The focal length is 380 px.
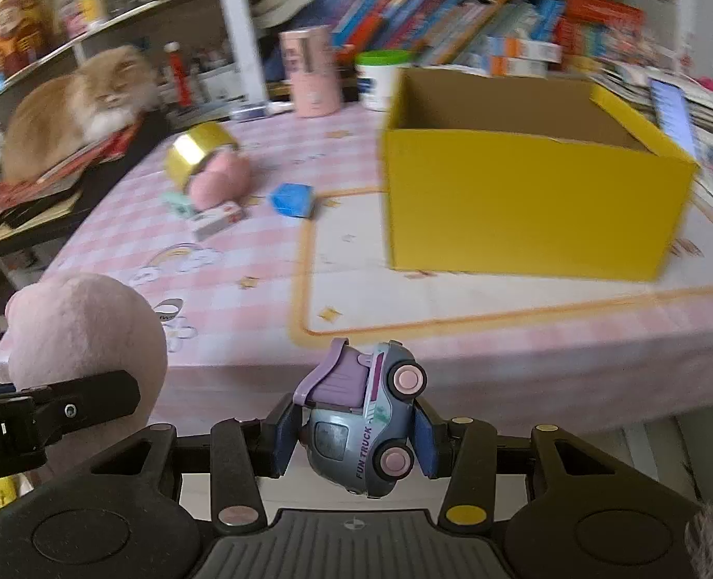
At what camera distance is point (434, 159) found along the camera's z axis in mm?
242

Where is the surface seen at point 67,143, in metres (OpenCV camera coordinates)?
(-0.559, -0.296, 0.563)

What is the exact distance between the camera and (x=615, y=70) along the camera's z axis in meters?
0.51

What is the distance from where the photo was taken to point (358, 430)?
116mm

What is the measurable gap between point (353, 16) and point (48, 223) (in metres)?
0.70

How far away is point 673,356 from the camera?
0.25 metres

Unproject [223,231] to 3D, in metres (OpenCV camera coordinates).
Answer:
(-0.141, -0.062, 0.393)

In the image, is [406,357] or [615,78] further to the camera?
[615,78]

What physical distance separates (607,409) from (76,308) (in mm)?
408

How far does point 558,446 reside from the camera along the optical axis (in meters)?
0.08

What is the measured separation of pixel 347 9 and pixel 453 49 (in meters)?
0.23

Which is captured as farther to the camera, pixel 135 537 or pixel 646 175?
pixel 646 175

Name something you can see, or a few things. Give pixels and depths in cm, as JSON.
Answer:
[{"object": "green lid", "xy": [384, 57], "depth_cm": 56.5}, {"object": "long-haired ginger-and-white cat", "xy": [80, 111], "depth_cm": 55.6}, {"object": "pink canister", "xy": [310, 72], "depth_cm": 58.3}, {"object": "table", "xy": [261, 256], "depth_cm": 35.1}]

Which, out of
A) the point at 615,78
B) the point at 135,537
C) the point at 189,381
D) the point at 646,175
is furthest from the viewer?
the point at 615,78

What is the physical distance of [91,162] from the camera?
539 mm

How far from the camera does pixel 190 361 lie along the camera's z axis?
0.27 m

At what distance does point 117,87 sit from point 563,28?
92.2cm

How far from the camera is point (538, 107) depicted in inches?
15.04
